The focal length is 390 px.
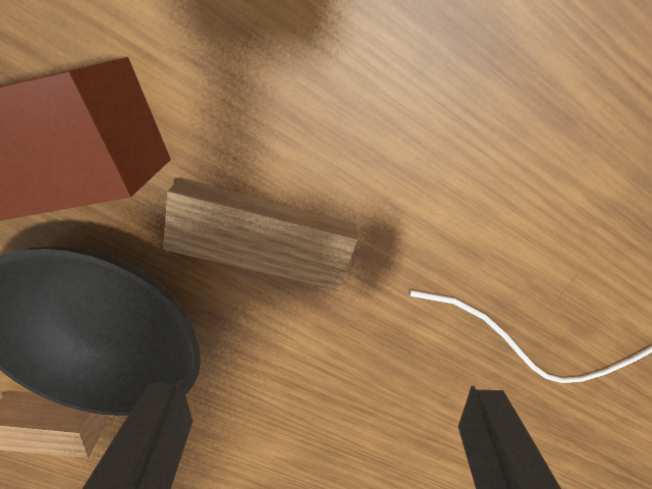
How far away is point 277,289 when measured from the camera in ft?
0.66

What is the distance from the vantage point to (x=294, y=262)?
174mm

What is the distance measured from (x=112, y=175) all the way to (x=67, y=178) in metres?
0.02

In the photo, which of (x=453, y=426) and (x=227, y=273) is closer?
(x=227, y=273)

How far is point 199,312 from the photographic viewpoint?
0.690 feet

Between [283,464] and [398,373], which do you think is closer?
[398,373]

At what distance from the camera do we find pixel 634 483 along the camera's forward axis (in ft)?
0.94

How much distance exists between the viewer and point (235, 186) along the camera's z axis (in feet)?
0.56

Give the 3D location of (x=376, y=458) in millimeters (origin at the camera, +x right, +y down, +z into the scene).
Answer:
(36, 152, 278)

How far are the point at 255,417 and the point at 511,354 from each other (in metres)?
0.16

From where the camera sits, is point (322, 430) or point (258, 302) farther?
point (322, 430)

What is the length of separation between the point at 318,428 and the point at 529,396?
13.4cm

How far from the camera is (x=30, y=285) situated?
192mm

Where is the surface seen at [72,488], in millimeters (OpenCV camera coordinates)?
(-200, 193, 311)

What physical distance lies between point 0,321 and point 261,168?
15.2 centimetres

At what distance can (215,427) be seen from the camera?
26.4cm

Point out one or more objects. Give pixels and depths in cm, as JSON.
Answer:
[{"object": "block", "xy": [258, 234], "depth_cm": 16.7}, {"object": "bowl", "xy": [91, 329], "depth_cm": 21.4}]

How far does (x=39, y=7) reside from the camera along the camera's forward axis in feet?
0.45
